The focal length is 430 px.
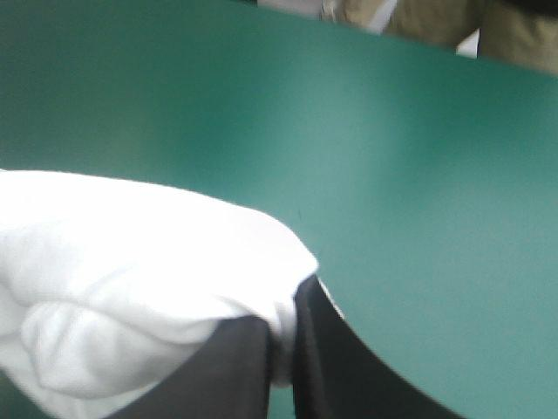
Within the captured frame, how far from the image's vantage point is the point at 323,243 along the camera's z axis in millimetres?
495

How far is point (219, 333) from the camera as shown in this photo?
8.6 centimetres

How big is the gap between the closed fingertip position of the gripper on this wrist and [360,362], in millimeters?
48

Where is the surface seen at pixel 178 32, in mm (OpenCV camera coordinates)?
(-154, -243, 672)

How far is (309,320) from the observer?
0.09 m

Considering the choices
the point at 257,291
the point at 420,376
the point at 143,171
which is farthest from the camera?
the point at 143,171

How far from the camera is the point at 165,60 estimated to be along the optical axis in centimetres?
64.1

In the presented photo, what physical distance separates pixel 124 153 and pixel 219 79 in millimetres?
174

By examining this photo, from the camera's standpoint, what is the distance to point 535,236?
50.5cm

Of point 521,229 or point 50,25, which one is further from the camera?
point 50,25

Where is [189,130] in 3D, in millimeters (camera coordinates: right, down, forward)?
(-119, -79, 579)

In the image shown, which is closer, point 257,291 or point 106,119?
point 257,291

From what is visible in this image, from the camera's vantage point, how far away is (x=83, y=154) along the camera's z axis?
550 millimetres

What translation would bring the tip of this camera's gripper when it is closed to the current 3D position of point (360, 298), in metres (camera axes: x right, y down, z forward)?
(0.087, 0.085, 0.337)

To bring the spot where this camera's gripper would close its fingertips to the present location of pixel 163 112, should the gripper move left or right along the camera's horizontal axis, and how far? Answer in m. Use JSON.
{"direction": "left", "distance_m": 0.158}

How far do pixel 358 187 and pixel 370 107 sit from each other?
13.4 centimetres

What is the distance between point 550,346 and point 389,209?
212 mm

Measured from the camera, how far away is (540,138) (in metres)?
0.58

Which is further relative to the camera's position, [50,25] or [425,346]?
[50,25]

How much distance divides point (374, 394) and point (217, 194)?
0.47m

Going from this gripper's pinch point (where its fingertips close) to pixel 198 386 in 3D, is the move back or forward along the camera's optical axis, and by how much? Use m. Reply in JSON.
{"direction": "back", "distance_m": 0.055}

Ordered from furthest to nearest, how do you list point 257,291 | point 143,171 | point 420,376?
point 143,171 > point 420,376 > point 257,291

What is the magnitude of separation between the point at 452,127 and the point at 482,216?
138 millimetres

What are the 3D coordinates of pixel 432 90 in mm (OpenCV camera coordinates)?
(224, -143, 625)

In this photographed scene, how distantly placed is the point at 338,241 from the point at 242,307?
1.351 ft

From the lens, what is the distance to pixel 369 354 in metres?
0.08

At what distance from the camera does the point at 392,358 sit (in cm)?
42.7
